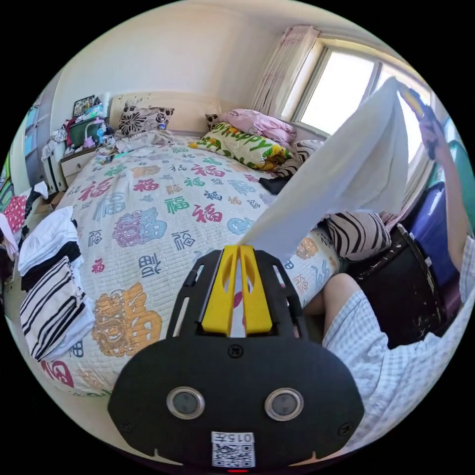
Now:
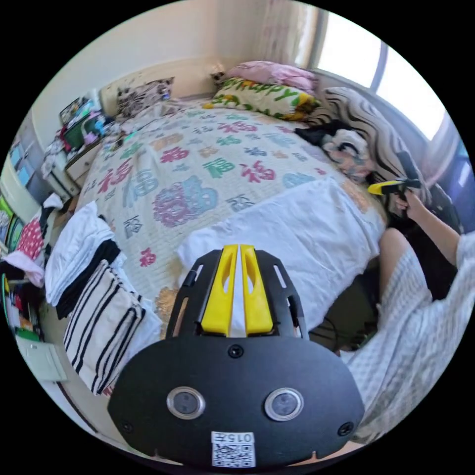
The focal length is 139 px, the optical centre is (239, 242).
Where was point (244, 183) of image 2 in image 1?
[192, 221]
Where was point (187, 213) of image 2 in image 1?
[138, 238]
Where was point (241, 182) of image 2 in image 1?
[189, 220]
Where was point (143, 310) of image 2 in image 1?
[83, 304]
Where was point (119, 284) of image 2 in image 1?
[71, 277]
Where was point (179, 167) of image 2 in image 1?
[146, 197]
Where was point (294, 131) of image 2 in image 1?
[258, 180]
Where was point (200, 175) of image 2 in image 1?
[159, 208]
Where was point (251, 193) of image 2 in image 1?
[195, 230]
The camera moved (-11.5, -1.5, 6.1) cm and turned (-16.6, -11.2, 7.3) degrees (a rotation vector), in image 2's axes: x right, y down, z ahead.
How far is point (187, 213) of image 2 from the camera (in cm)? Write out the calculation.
Same point in image 1: (138, 238)
Lens distortion: too large to triangulate
Depth by eye ≈ 37.4 cm
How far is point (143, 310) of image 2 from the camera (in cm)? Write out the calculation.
Same point in image 1: (83, 304)
Lens distortion: too large to triangulate
Depth by eye ≈ 22.6 cm
